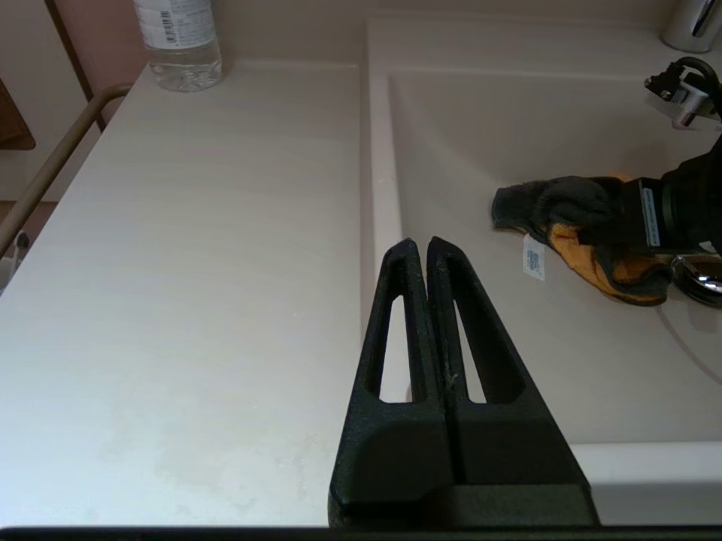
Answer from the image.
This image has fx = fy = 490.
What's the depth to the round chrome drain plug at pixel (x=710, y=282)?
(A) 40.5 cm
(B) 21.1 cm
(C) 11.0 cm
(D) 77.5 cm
(A) 40.5 cm
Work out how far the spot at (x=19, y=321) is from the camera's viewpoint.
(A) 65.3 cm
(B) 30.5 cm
(B) 30.5 cm
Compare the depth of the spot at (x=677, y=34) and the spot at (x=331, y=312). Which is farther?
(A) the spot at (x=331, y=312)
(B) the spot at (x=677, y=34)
(B) the spot at (x=677, y=34)
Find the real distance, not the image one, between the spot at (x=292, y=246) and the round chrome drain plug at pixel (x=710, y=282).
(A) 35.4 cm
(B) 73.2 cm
(A) 35.4 cm
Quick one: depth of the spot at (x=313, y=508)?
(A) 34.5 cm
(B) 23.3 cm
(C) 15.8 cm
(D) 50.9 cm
(B) 23.3 cm
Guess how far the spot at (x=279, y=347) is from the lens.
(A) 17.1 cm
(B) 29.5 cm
(B) 29.5 cm
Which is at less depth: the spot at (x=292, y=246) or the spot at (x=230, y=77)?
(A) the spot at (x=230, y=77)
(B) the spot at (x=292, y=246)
(B) the spot at (x=292, y=246)
